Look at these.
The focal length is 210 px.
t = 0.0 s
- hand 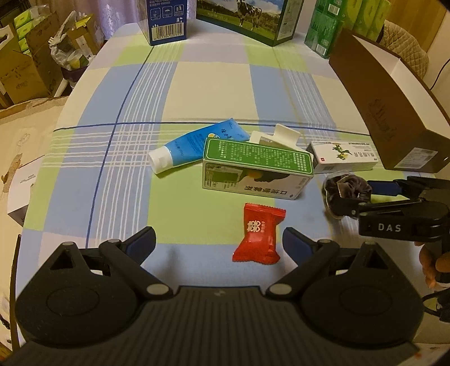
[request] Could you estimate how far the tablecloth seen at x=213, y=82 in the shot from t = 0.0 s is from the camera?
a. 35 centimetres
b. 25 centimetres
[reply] a
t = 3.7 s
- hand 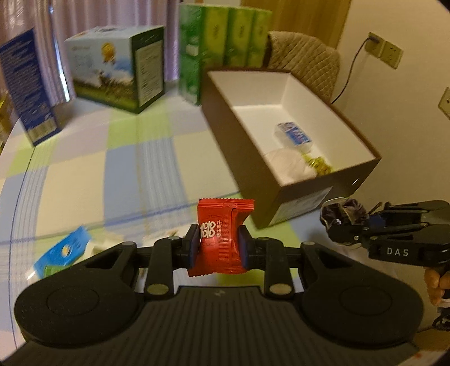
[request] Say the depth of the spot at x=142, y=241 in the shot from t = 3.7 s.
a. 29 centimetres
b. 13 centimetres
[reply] a
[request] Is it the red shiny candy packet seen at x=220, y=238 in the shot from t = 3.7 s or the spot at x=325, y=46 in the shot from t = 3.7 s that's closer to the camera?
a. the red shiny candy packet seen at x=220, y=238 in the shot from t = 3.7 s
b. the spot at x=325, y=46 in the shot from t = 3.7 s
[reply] a
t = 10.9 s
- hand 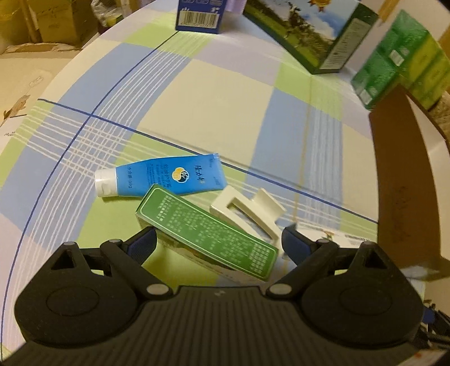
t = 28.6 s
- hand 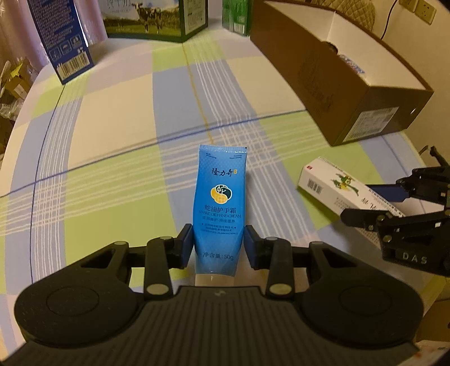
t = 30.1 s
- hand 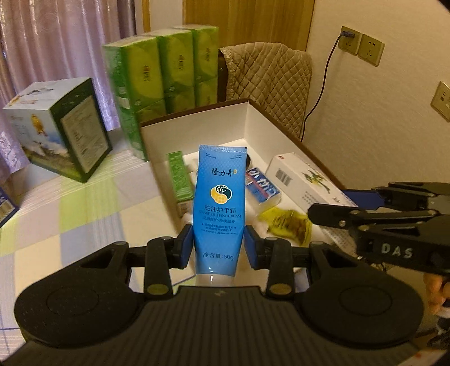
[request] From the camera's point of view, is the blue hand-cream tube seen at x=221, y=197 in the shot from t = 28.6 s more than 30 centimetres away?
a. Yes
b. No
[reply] b
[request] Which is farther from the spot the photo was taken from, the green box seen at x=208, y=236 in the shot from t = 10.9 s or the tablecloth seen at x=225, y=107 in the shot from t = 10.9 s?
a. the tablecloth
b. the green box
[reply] a
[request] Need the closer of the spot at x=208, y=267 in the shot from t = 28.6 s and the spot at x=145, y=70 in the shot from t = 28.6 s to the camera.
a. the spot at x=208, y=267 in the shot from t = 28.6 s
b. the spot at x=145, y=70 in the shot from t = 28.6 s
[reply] a
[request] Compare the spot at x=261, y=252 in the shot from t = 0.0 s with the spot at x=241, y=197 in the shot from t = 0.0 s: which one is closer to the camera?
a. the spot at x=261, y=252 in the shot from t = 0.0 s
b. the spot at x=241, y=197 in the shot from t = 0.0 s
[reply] a
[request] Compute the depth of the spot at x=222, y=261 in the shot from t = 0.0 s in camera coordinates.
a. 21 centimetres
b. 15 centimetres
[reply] a
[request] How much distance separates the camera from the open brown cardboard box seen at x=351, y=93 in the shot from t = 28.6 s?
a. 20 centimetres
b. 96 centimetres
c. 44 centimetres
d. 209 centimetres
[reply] a
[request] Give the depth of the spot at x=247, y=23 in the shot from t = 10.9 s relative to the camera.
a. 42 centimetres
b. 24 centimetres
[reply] a
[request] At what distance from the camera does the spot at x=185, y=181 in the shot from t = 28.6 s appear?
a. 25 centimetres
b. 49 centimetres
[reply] a
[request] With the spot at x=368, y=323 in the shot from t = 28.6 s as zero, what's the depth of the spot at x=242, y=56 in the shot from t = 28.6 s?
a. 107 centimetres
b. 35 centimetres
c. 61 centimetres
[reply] b
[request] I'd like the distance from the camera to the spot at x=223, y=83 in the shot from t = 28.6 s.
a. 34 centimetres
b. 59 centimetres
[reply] a
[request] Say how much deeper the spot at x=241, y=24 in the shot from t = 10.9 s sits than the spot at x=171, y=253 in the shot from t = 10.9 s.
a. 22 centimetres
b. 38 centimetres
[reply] a
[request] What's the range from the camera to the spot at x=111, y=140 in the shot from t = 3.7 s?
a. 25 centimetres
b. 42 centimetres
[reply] b
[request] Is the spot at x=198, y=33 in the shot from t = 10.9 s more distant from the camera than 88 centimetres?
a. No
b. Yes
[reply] a
